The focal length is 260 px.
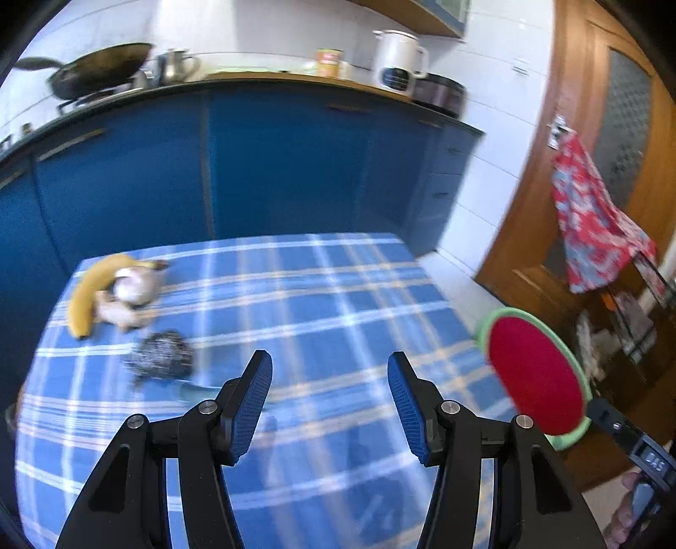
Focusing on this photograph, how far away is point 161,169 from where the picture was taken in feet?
1.29

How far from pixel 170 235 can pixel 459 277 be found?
1.36 m

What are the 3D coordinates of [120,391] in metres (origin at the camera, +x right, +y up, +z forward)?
(-0.197, -0.095, 0.168)

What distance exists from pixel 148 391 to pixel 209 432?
0.586 feet

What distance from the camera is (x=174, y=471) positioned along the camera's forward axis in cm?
13.5

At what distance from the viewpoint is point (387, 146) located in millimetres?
731

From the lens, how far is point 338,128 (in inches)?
23.10

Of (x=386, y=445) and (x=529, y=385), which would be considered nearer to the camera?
(x=386, y=445)

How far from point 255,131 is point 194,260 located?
0.34m

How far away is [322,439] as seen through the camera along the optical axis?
7.10 inches

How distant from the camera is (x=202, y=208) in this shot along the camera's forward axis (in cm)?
50.9

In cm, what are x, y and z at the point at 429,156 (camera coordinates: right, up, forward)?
(38.8, 52.7, 88.8)

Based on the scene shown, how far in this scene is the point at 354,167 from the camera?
2.337 feet

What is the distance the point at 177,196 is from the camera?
0.45m

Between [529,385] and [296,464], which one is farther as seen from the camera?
[529,385]

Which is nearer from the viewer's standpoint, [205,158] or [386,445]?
[386,445]

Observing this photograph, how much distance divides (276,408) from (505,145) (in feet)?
4.57
